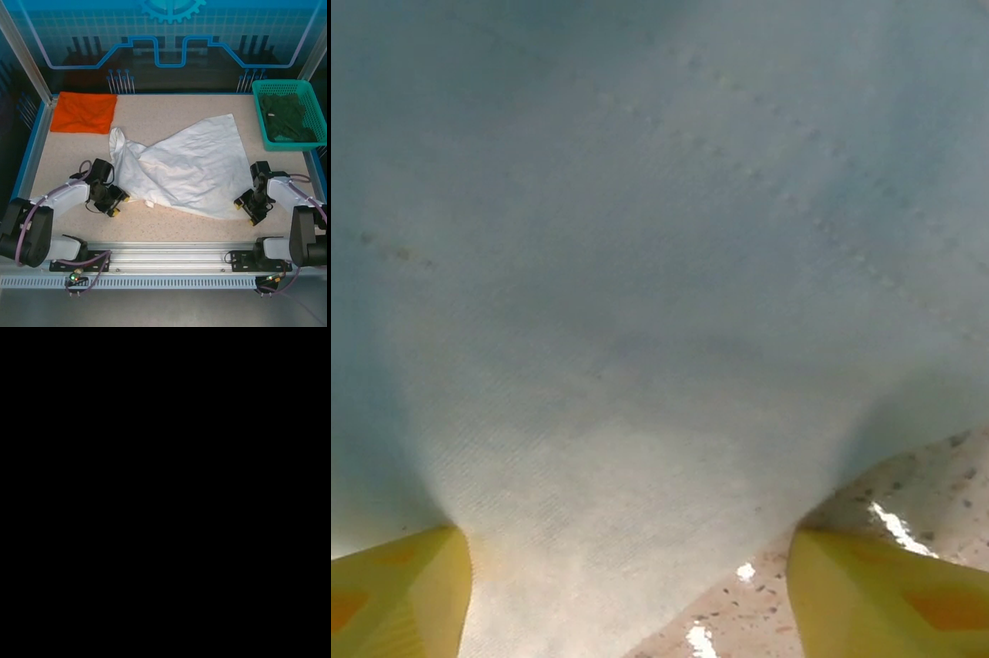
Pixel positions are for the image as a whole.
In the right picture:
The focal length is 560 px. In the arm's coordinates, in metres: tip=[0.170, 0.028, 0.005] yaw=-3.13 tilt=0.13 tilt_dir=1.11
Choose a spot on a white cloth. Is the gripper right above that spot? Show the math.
White cloth: pixel (592, 285)
Where the gripper would land: (629, 554)
Offset right in the image ≈ -0.003 m
Offset up in the image ≈ 0.052 m
Image right, in the arm's axes = (cos(yaw), sin(yaw)) = (cos(-3.13), sin(-3.13)) = (-1.000, -0.012)
Image up, in the arm's axes = (-sin(yaw), cos(yaw)) = (0.012, -1.000)
Move = offset right · image right + offset up · image up = -0.003 · (-1.000, -0.012) + 0.052 · (0.012, -1.000) = (0.004, -0.052) m
Target = tip + move = (0.170, 0.028) + (0.004, -0.052) = (0.174, -0.024) m
Length of the move = √(0.004² + (-0.052)²) = 0.052 m
Lined up (within 0.02 m)? 0.052 ≥ 0.02, so no
